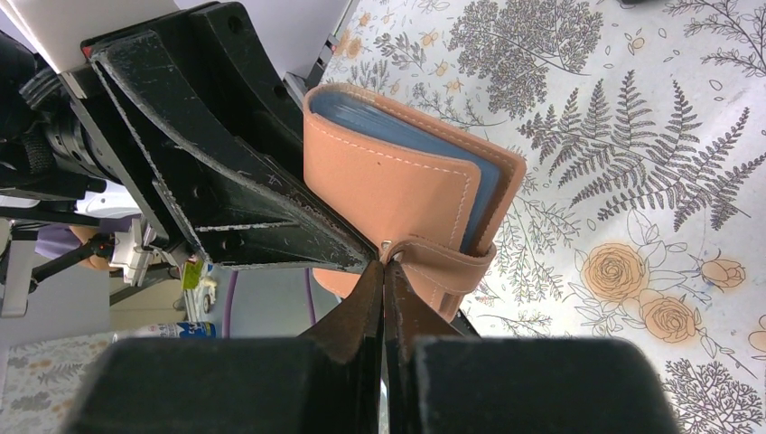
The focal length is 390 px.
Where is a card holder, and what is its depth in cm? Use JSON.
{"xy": [418, 181], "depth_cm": 12.4}
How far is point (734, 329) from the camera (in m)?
0.21
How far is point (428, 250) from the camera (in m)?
0.14
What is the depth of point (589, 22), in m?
0.29
